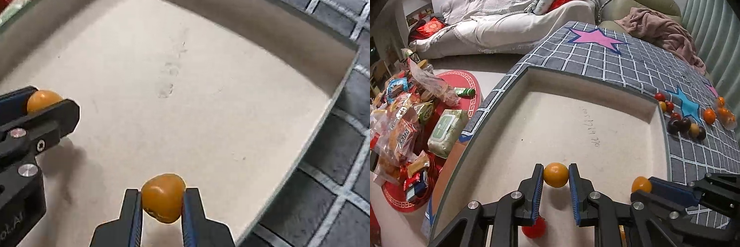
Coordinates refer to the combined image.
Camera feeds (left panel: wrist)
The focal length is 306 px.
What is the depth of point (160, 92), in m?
0.185
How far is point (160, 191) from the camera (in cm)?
11.7
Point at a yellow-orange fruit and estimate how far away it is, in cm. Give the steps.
Position in the image: (163, 198)
Opposite edges: (158, 221), (165, 173)
Size in pixels = sqrt((165 - 158)**2 + (221 - 173)**2) = 49 px
Physical size ~ 2.0 cm
Depth = focal length * physical size / size in pixels = 306 * 2.0 / 49 = 12.5 cm
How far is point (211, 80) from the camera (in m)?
0.183
